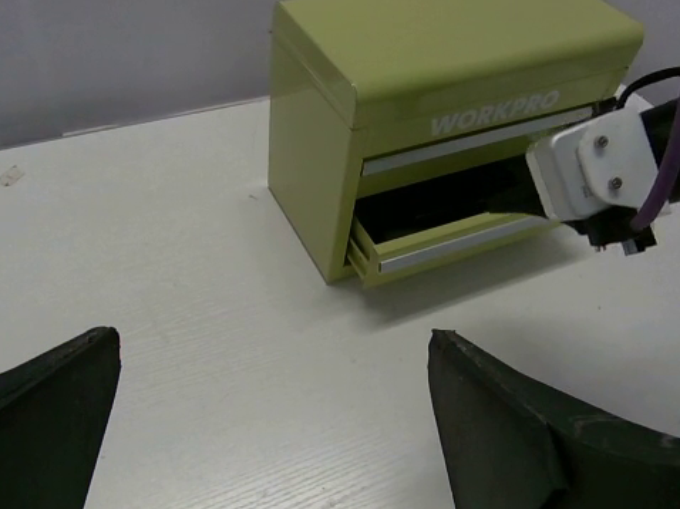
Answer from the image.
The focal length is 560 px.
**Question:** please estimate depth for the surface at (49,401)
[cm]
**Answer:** 10.2 cm

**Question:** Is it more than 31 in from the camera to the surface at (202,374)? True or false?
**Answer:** False

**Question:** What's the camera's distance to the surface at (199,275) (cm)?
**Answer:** 52.3 cm

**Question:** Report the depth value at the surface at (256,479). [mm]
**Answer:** 400 mm

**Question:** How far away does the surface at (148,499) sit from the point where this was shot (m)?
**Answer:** 0.380 m

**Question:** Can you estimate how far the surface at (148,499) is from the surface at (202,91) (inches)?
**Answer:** 20.4 in

